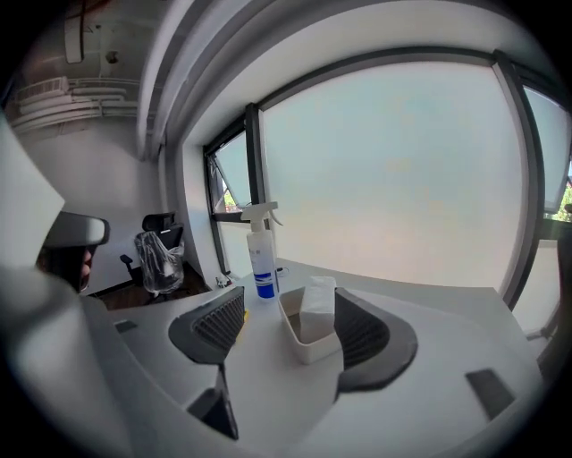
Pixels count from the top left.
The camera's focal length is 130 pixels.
z offset point (223, 241) from point (364, 160): 1074 mm
z offset point (200, 196) from point (293, 148): 637 mm
z offset point (249, 181) from point (389, 203): 428 mm
depth to point (285, 241): 1011 mm
